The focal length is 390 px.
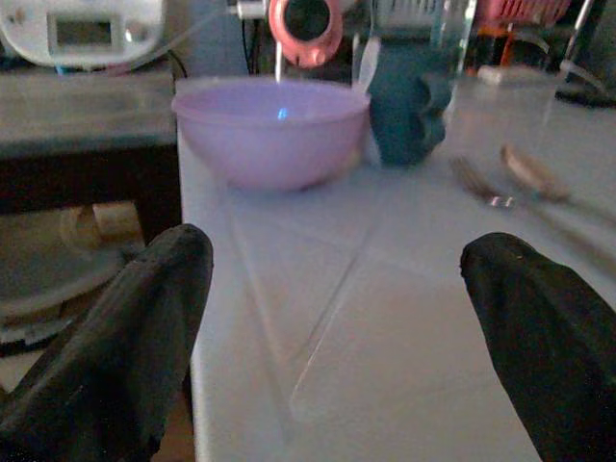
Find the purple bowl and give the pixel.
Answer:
(271, 128)

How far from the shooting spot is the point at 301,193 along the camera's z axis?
0.919ft

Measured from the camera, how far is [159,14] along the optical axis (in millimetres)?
718

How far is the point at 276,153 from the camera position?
9.72 inches

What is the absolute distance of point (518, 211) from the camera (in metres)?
0.259

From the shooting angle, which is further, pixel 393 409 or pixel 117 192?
pixel 117 192

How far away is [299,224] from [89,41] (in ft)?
2.203

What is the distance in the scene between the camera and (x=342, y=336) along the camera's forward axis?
0.165 metres

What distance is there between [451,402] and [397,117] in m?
0.216

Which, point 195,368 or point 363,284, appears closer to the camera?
point 195,368

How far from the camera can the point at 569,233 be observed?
237 millimetres

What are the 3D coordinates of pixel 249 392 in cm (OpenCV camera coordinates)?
(-2.1, 6.0, 14.2)

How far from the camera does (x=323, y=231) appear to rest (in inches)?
9.30

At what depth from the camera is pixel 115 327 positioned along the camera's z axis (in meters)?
0.060

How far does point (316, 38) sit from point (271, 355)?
0.670 meters

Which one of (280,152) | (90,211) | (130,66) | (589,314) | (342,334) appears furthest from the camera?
(90,211)

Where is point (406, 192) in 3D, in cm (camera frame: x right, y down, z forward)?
(7.0, -2.4, 27.9)

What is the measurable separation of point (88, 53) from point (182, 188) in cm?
55.8
